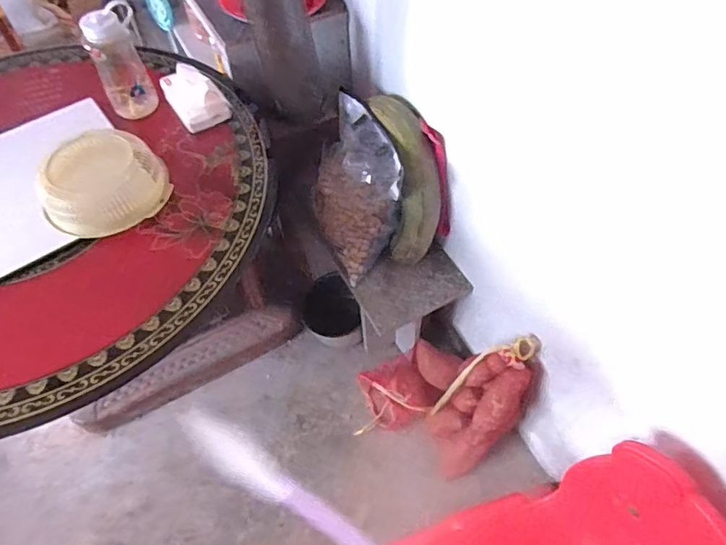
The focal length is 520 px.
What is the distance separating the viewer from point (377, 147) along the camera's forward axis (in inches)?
42.56

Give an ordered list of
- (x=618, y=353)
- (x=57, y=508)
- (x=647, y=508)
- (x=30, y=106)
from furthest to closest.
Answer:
(x=57, y=508) > (x=30, y=106) > (x=618, y=353) > (x=647, y=508)

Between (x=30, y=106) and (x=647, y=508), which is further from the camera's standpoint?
(x=30, y=106)

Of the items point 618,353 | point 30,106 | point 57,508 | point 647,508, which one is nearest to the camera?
point 647,508

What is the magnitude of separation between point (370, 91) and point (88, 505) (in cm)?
122.5

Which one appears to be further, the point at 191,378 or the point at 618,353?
the point at 191,378

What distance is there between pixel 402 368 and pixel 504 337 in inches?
13.06

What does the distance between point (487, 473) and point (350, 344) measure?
1.600ft

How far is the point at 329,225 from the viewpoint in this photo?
120.7 centimetres

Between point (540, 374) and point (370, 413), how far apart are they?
468 millimetres

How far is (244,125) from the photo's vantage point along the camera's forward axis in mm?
1099

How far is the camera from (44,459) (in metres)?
1.29

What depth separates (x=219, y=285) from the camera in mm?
891

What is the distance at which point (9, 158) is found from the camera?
3.287ft

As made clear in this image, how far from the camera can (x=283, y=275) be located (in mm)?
1460

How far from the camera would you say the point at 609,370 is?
95.9 cm

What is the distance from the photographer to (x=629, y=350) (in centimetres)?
93.6

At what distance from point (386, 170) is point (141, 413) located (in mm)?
900

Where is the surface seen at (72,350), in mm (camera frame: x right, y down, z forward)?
(-539, 145, 975)

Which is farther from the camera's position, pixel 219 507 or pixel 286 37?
pixel 219 507

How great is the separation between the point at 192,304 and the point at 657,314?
79.5 centimetres

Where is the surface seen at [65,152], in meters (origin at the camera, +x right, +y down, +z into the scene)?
(-0.529, -0.213, 0.934)

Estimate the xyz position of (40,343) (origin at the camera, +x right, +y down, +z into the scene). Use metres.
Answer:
(-0.587, 0.129, 0.956)
